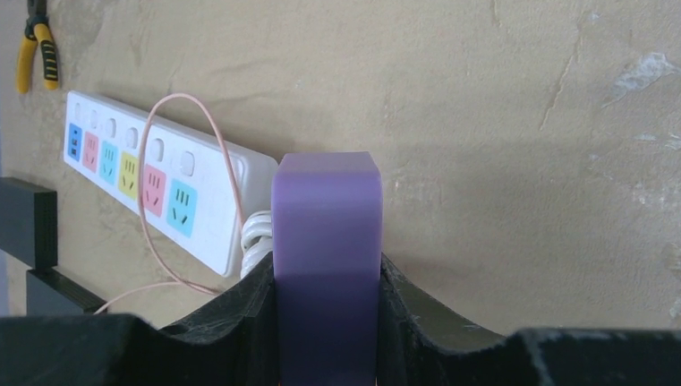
Question: Range to point (x=563, y=29) (metres)?
Answer: 0.186

Question: Range to point (x=139, y=247) (metres)?
Answer: 0.394

Question: Range to point (x=218, y=81) (metres)?
Answer: 0.315

